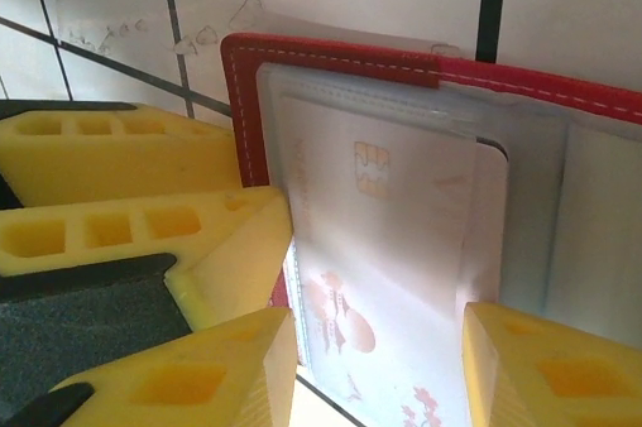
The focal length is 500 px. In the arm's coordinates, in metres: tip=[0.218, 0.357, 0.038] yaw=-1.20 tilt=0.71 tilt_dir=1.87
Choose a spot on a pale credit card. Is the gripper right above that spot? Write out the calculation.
Pale credit card: at (381, 205)
Spot straight below the gripper: (421, 293)
Gap right in the image ≈ -0.011 m
Gap up in the image ≈ 0.017 m
Image right, in the arm's axes = (cos(yaw), sin(yaw)) = (cos(-1.20), sin(-1.20)) = (0.362, -0.932)
Image up, in the arm's axes = (-sin(yaw), cos(yaw)) = (0.932, 0.362)
Move = gap right × image right + gap up × image up = -0.011 × (0.362, -0.932) + 0.017 × (0.932, 0.362) = (0.012, 0.016) m
Target = tip + move = (0.218, 0.357) + (0.012, 0.016) = (0.230, 0.373) m
Distance to move = √(0.012² + 0.016²) = 0.02000 m
Lined up (within 0.02 m)? 0.02000 ≥ 0.02, so no
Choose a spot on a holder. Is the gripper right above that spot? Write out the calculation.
Holder: at (343, 60)
Spot straight below the gripper: (421, 293)
Gap right in the image ≈ -0.025 m
Gap up in the image ≈ 0.044 m
Image right, in the arm's axes = (cos(yaw), sin(yaw)) = (cos(-1.20), sin(-1.20)) = (0.362, -0.932)
Image up, in the arm's axes = (-sin(yaw), cos(yaw)) = (0.932, 0.362)
Move = gap right × image right + gap up × image up = -0.025 × (0.362, -0.932) + 0.044 × (0.932, 0.362) = (0.032, 0.039) m
Target = tip + move = (0.218, 0.357) + (0.032, 0.039) = (0.250, 0.396) m
Distance to move = √(0.032² + 0.039²) = 0.050 m
Lined up (within 0.02 m)? 0.050 ≥ 0.02, so no
